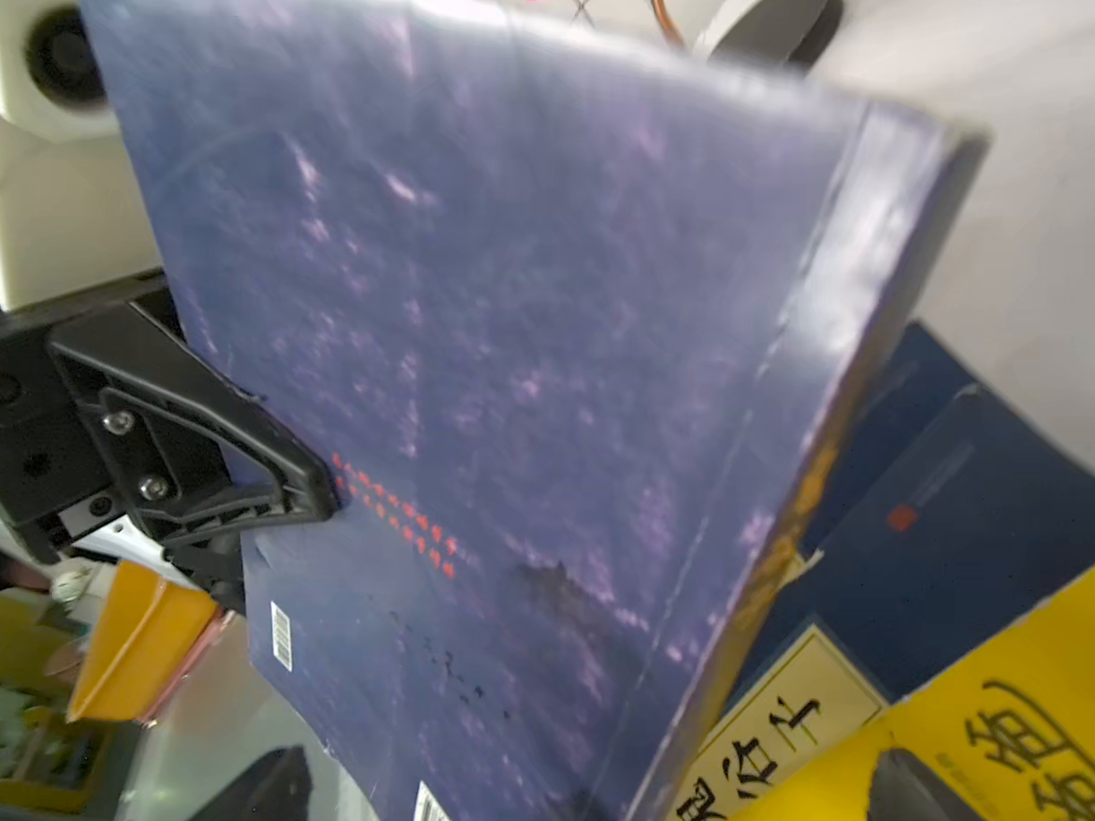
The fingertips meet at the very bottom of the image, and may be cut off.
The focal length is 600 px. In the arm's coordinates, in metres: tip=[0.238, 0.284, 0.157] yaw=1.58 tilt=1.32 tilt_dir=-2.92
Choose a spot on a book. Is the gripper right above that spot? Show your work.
Book: at (553, 261)
Going straight down, the gripper lands at: (635, 800)
Offset right in the image ≈ 0.038 m (measured in the arm's xy plane; from this camera angle, the point appears left of the landing spot)
Offset up in the image ≈ 0.036 m
Image right, in the arm's axes = (cos(yaw), sin(yaw)) = (cos(1.58), sin(1.58)) = (-0.009, 1.000)
Image up, in the arm's axes = (-sin(yaw), cos(yaw)) = (-1.000, -0.009)
Move = offset right · image right + offset up · image up = 0.038 · (-0.009, 1.000) + 0.036 · (-1.000, -0.009) = (-0.036, 0.038) m
New position = tip + move = (0.238, 0.284) + (-0.036, 0.038) = (0.202, 0.322) m
Length of the move = √((-0.036)² + 0.038²) = 0.052 m
Lined up (within 0.02 m)? 0.052 ≥ 0.02, so no
